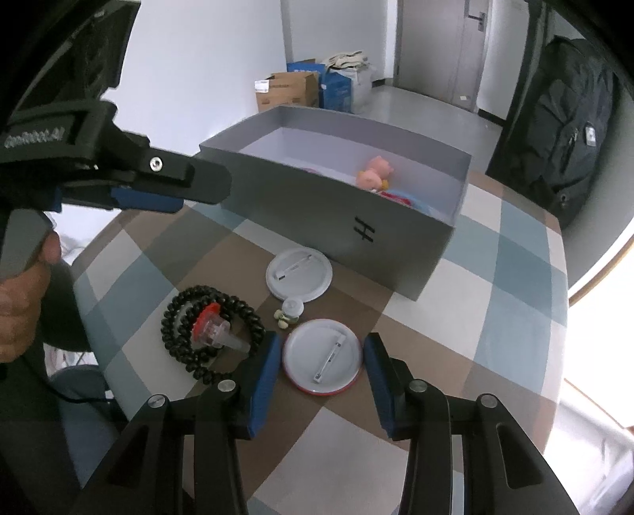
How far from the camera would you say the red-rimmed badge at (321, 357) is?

Roughly 12.1 centimeters from the viewpoint.

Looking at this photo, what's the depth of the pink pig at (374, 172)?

18.4 centimeters.

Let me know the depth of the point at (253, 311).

Its depth is about 13.2 centimeters.

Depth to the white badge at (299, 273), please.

15.4 centimeters.

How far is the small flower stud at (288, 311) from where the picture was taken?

About 13.2 centimeters.

